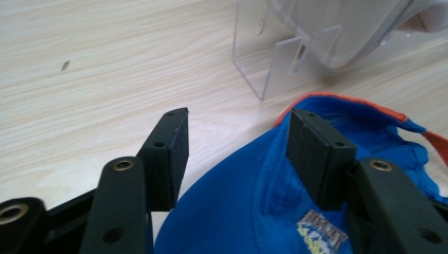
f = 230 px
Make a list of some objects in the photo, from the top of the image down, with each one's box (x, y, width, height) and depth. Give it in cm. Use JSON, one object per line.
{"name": "clear acrylic stand", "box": [234, 0, 214, 101], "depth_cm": 18.0}
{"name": "blue cap", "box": [154, 93, 293, 161], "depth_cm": 14.9}

